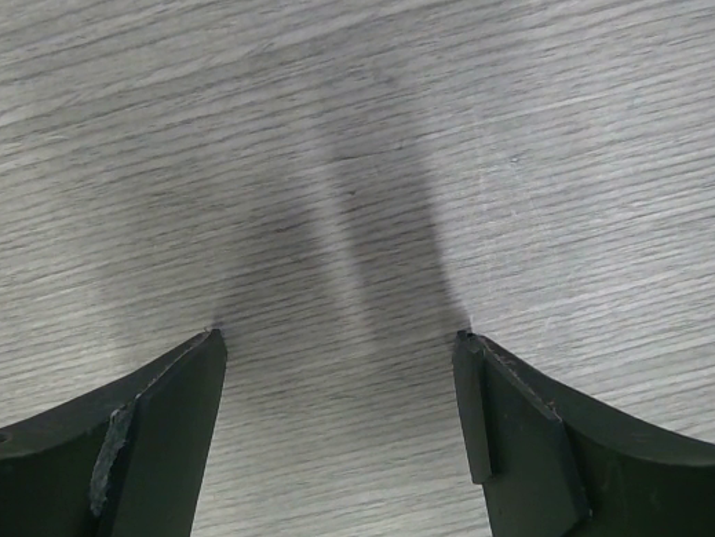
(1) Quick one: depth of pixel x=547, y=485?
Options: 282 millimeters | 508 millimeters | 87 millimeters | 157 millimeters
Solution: 87 millimeters
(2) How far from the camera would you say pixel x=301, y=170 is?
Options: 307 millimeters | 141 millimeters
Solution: 141 millimeters
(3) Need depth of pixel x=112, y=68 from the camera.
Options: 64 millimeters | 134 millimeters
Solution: 134 millimeters
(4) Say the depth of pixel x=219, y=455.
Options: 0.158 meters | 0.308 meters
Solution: 0.158 meters
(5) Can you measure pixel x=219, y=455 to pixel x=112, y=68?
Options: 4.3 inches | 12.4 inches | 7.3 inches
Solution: 4.3 inches
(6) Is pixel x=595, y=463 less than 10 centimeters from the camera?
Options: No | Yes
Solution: Yes
